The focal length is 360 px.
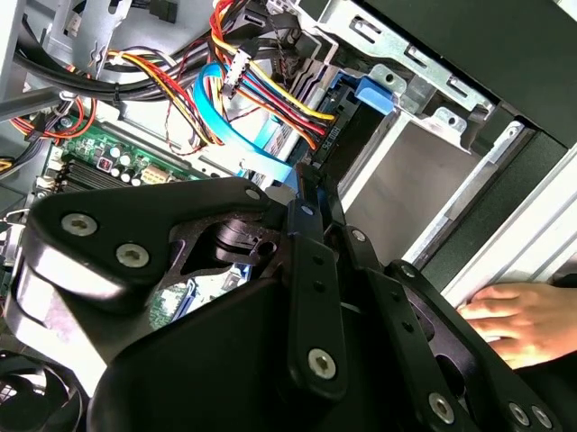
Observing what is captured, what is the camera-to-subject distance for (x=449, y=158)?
21.1 centimetres

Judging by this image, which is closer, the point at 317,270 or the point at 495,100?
the point at 317,270

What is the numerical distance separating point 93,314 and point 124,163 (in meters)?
0.25

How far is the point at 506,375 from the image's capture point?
0.09 meters

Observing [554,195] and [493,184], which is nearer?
[493,184]

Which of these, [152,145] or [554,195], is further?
[554,195]

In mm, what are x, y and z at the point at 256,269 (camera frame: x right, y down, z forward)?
(-10, 18, 117)

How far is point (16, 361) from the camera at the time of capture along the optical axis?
31.7cm

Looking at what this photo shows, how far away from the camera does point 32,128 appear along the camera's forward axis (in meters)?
0.25

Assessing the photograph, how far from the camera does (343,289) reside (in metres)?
0.11

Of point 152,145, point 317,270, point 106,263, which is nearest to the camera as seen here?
point 106,263

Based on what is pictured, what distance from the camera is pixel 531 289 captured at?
392 mm

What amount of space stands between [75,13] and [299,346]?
25.0cm

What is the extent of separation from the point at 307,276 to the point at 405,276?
4.5 centimetres

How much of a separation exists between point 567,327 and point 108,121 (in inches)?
19.20

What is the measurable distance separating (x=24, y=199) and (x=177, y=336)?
0.33 m

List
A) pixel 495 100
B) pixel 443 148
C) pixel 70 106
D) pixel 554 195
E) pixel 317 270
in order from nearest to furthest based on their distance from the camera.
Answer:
pixel 317 270, pixel 495 100, pixel 443 148, pixel 70 106, pixel 554 195

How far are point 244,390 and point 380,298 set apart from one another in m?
0.04

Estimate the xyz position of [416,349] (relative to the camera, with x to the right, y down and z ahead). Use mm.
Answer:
(29, 30, 78)

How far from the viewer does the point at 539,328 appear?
371mm

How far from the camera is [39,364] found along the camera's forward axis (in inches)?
12.90

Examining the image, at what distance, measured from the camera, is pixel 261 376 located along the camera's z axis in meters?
0.07

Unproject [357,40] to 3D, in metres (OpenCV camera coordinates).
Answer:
(0.027, -0.066, 0.135)
